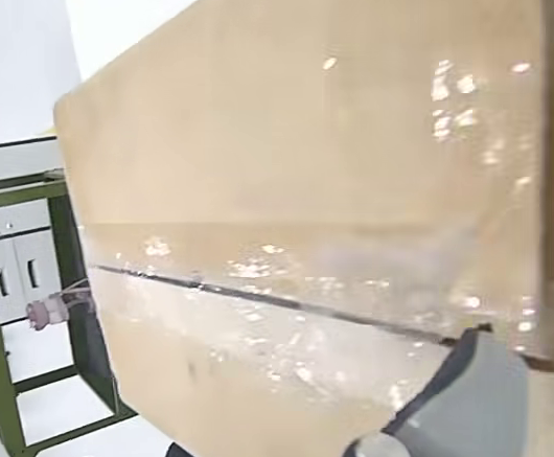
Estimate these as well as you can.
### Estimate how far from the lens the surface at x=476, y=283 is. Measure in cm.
~14.4 cm

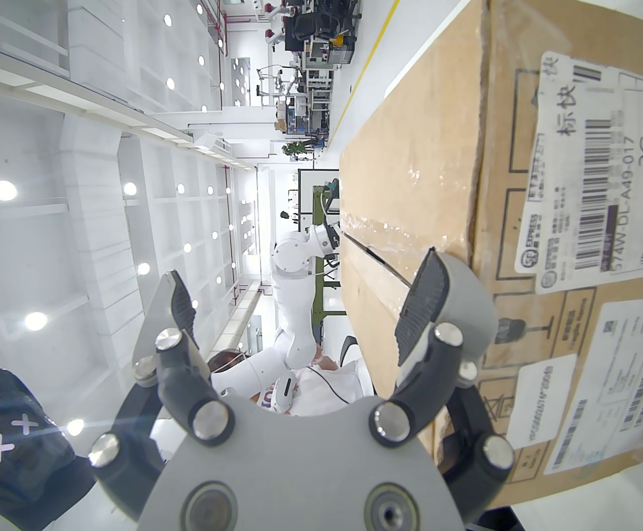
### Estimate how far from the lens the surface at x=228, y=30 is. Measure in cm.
~599.4 cm

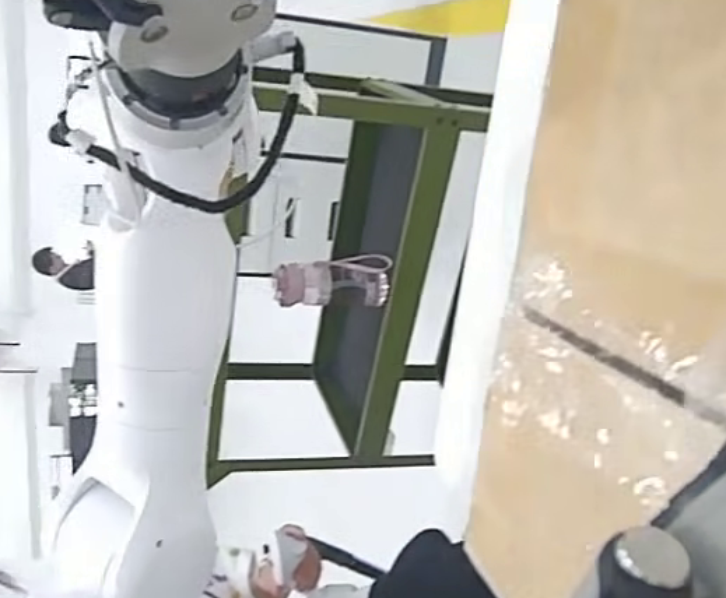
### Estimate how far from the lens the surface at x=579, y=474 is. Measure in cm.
~22.2 cm

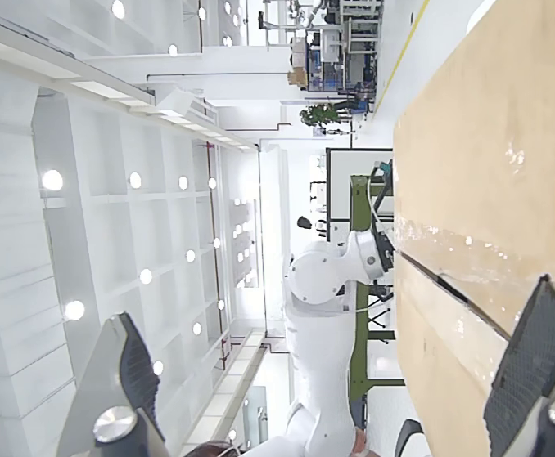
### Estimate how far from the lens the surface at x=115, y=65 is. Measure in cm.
~585.2 cm

